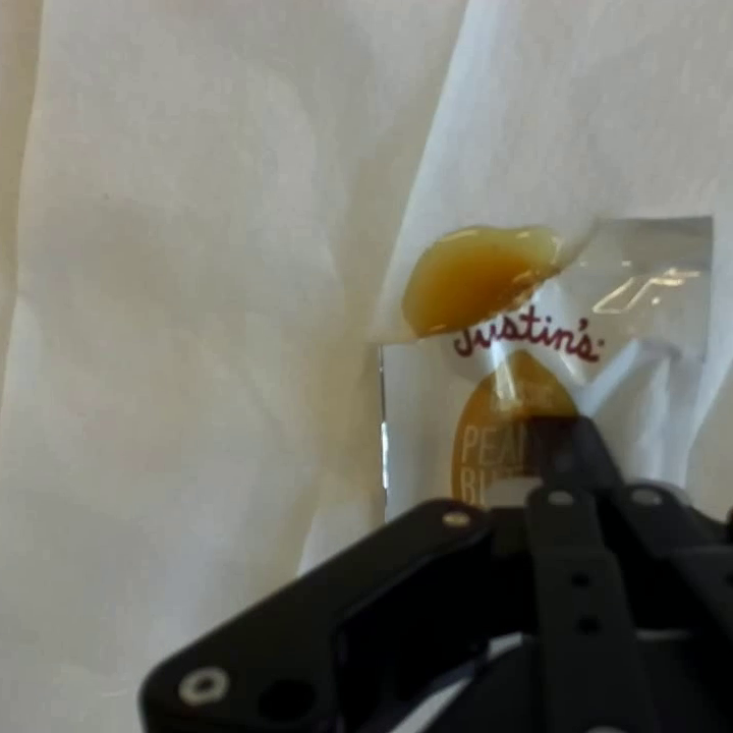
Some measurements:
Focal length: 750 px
Say the depth of the silvery-white rectangular foil sachet at pixel 554,377. Use millimetres. Just the number. 158
What's the glossy amber pool at pixel 477,274's width in millimetres? Just the number. 20
Checking: how far is the creased white rectangular paper napkin at pixel 180,336 from my camera right now in millimetres? Just the number. 171
Longest side of the glossy amber pool at pixel 477,274 — how long in millimetres? Just the number. 37
